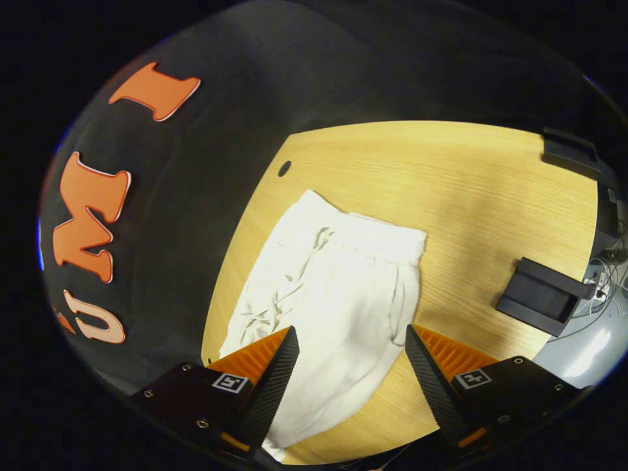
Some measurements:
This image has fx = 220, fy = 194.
Query: Relative to the spot at <341, 91>, how far back does the spot at <191, 301> sit, in centimetres?
Result: 12.5 cm
Query: Where along the depth axis is the spot at <239, 366>, counting from the camera, in centimetres?
Result: 8.6 cm
Query: Can you measure the spot at <239, 366> to the spot at <266, 371>, in centimetres?
Result: 1.6 cm
Query: Let me know the depth of the spot at <266, 371>. (Unit: centimetres)
Result: 8.4 cm
Query: What is the distance between the camera and the spot at <489, 193>, in centimetres?
Result: 15.5 cm
Query: am i right that the spot at <468, 262> is further from camera than the spot at <468, 139>
Answer yes or no.
Result: no
Query: How far from the spot at <341, 91> is the spot at <489, 193>, in centimetres?
Result: 59.7 cm
